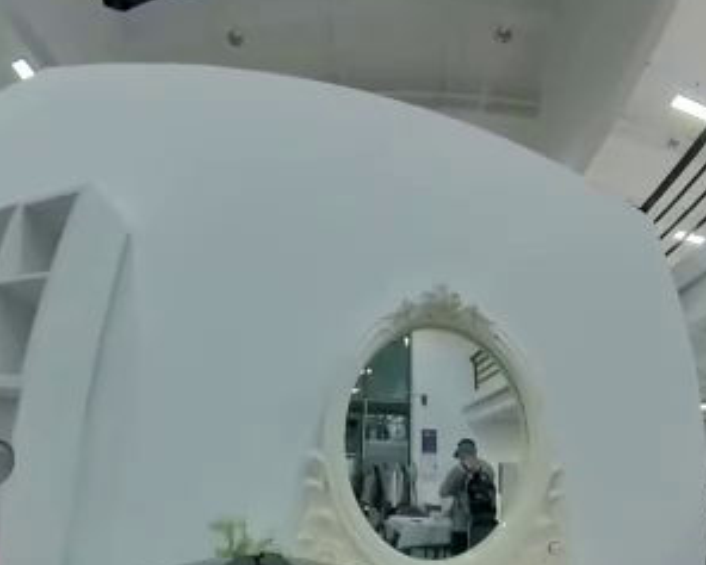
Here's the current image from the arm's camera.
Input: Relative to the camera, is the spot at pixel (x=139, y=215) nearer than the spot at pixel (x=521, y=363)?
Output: No
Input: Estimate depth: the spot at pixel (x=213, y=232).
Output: About 1105 mm
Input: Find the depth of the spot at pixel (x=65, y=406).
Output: About 704 mm
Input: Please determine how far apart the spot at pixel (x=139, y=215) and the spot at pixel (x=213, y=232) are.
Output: About 323 mm
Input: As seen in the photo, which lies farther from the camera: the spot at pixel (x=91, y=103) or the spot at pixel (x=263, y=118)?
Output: The spot at pixel (x=91, y=103)
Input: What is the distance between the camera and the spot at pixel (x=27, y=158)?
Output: About 1431 mm
